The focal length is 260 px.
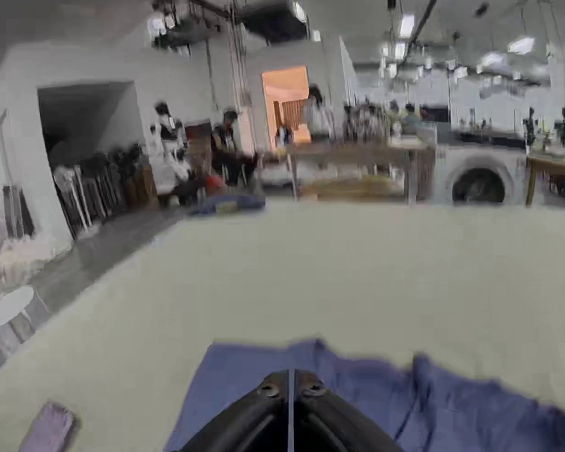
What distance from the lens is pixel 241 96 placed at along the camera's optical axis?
578.0cm

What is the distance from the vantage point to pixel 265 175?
3.88 m

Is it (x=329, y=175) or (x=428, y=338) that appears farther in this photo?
(x=329, y=175)

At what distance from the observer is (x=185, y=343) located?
36.5 cm

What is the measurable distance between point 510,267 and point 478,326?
24.3 cm

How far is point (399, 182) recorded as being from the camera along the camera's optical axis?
1716 millimetres

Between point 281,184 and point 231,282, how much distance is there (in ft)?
11.19

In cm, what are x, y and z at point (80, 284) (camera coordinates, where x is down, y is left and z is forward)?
(47.7, 185.9, 190.7)

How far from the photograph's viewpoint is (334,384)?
0.27 m

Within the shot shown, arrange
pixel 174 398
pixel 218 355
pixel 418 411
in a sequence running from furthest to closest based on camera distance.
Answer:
pixel 218 355
pixel 174 398
pixel 418 411

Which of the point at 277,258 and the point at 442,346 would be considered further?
the point at 277,258

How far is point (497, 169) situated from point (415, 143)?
50.8cm

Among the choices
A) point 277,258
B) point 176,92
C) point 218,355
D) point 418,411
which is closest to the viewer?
point 418,411

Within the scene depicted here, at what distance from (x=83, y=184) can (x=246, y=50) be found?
4894mm

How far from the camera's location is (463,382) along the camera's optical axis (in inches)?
9.32

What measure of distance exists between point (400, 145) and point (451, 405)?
1.41 metres

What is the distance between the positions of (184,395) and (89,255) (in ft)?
9.93

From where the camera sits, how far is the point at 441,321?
1.137ft

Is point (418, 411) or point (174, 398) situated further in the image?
point (174, 398)

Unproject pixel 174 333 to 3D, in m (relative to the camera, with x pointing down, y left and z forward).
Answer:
(0.174, 0.180, 0.387)

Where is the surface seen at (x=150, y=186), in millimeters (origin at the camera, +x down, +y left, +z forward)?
(-771, 2400, 4423)

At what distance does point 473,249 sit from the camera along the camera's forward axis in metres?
0.53

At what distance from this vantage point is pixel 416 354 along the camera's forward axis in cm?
29.6
